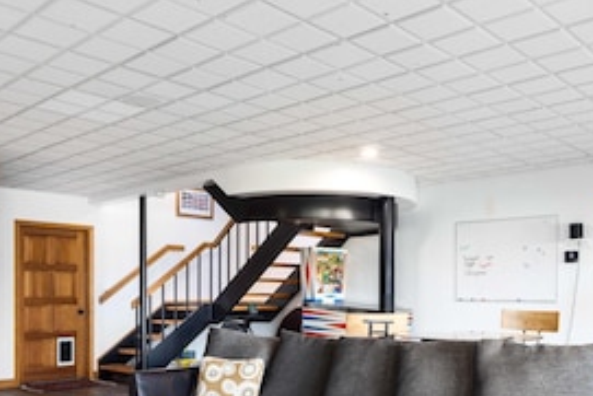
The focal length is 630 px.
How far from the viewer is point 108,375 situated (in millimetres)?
8442

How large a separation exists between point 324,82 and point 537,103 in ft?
5.28

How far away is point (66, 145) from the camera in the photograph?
6091mm

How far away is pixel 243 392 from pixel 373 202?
388 cm

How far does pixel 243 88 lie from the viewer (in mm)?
4485

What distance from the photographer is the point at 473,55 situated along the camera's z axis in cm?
385

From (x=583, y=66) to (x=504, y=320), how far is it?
3.41 metres

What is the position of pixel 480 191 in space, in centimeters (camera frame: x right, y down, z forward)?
(217, -4, 743)

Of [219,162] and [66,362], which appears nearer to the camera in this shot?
[219,162]

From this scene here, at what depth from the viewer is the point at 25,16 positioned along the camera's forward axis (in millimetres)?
3484

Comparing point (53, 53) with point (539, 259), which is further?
point (539, 259)

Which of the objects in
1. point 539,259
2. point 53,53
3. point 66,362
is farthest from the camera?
point 66,362

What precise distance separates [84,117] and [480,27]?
3158 millimetres

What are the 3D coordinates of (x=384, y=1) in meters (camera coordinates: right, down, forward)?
(0.43, -0.91, 3.21)

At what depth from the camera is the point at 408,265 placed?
797 centimetres

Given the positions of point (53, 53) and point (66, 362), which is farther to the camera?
point (66, 362)

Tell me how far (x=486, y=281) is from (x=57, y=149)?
15.5ft

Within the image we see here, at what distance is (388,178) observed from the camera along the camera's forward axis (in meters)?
7.03

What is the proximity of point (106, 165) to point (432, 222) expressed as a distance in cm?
383

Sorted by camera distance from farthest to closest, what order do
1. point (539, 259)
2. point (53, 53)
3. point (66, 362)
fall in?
point (66, 362) > point (539, 259) > point (53, 53)

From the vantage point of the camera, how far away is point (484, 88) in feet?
14.4

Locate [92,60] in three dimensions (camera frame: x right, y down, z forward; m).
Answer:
(-1.20, -0.78, 4.06)

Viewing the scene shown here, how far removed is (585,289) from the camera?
642cm
